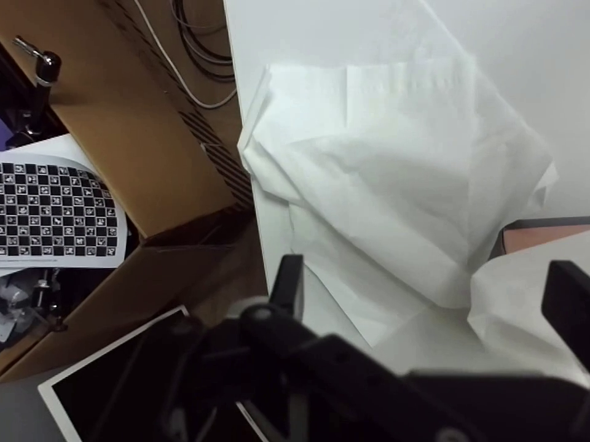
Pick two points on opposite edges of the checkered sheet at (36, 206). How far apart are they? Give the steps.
Real span ~ 21.0 cm
Endpoints: (36, 154), (36, 266)
Span in pixels = 266 - 154 = 112 px
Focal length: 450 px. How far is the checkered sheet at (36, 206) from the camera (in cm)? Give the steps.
Depth = focal length * real span / span in pixels = 450 * 21.0 / 112 = 84.4 cm
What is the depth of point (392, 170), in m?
0.379
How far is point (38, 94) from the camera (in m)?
0.758
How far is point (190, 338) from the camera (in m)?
0.103
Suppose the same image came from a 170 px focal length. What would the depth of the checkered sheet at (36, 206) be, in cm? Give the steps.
Depth = focal length * real span / span in pixels = 170 * 21.0 / 112 = 31.9 cm
